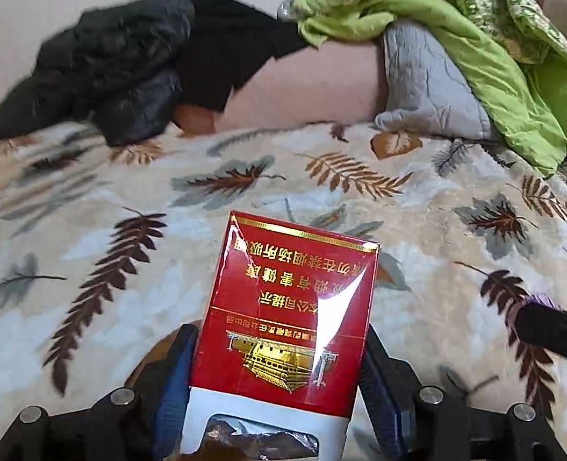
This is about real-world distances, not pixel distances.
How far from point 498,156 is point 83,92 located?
2.793 ft

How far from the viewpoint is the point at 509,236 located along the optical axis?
1.132ft

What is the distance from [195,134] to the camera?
61.5 centimetres

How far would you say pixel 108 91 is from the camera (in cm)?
52.3

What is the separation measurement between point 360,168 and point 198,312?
13.21 inches

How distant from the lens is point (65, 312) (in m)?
0.234

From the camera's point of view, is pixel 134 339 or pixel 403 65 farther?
pixel 403 65

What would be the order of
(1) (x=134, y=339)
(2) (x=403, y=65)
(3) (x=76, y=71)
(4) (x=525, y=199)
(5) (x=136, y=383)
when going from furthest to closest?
1. (2) (x=403, y=65)
2. (3) (x=76, y=71)
3. (4) (x=525, y=199)
4. (1) (x=134, y=339)
5. (5) (x=136, y=383)

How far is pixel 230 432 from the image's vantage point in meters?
0.092

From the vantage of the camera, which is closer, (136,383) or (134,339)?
(136,383)

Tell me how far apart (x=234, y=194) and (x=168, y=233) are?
10.6 cm

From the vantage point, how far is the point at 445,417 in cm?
6.5

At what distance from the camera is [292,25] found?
26.47 inches

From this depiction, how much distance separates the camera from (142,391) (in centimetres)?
7.5

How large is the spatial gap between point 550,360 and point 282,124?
2.081ft

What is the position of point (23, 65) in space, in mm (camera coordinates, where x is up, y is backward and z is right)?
(489, -642, -742)

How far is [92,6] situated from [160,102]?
1.576 ft

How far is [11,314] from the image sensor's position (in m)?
0.214

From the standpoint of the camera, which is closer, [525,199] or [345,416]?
[345,416]

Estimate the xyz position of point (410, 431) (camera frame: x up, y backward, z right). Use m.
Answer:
(-0.048, -0.065, 0.031)

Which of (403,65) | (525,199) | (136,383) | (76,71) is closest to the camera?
(136,383)

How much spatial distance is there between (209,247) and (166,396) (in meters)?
0.249

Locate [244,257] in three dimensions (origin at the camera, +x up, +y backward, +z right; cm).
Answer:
(-0.9, -10.9, -1.3)
